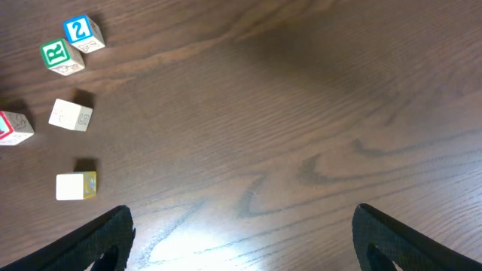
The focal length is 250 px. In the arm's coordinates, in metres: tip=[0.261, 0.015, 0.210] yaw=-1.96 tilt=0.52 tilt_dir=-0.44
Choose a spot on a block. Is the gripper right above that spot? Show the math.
Block: pixel (16, 127)
Where the gripper would land: (234, 178)
Offset right in the picture ≈ -0.259 m
Offset up in the picture ≈ 0.060 m
Picture right, in the arm's axes = (cos(yaw), sin(yaw)) = (cos(-1.96), sin(-1.96)) = (-0.379, -0.925)
Picture up, in the arm's axes = (-sin(yaw), cos(yaw)) = (0.925, -0.379)
Move = offset right * picture right + offset up * picture up = -0.259 * (-0.379, -0.925) + 0.060 * (0.925, -0.379) = (0.154, 0.217) m
Target = tip + move = (0.261, 0.015) + (0.154, 0.217) = (0.415, 0.232) m
Length of the move = sqrt(0.154^2 + 0.217^2) = 0.266 m
Lined up (within 0.02 m)? 0.266 >= 0.02, so no
